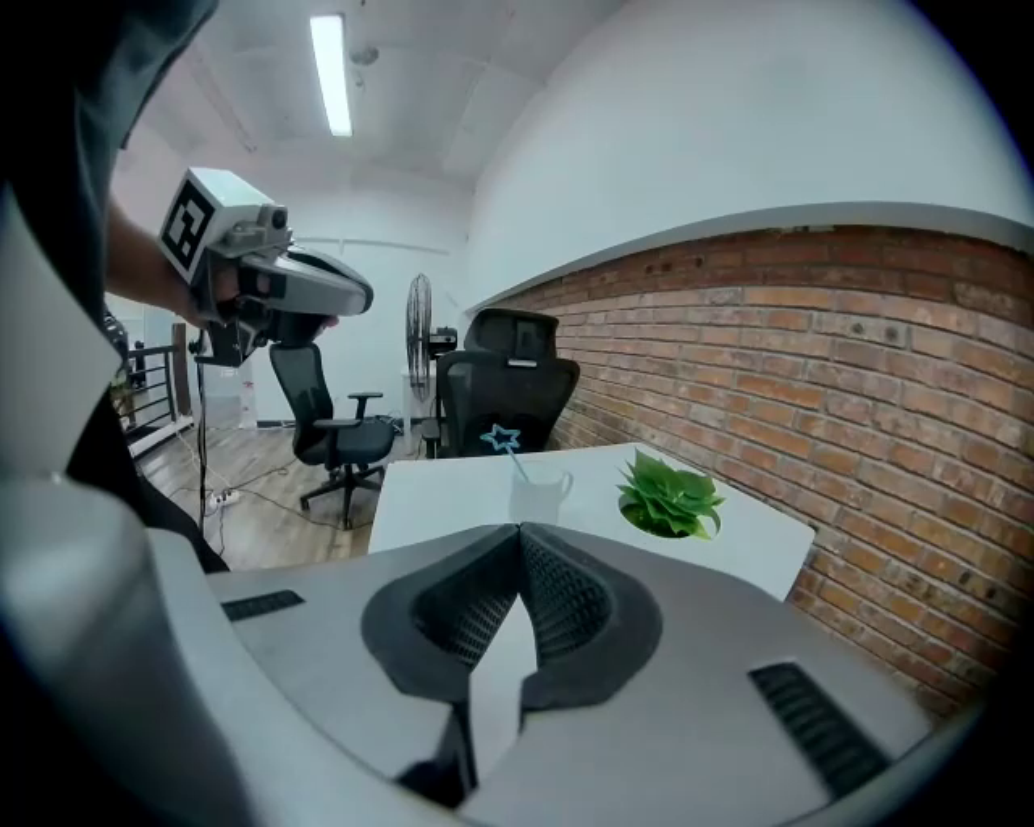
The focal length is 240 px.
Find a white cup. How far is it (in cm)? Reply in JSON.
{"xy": [537, 498], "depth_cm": 36.7}
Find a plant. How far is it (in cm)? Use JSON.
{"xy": [666, 501], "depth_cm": 25.1}
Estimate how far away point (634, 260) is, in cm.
80.5
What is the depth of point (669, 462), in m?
0.673
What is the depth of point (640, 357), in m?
0.823
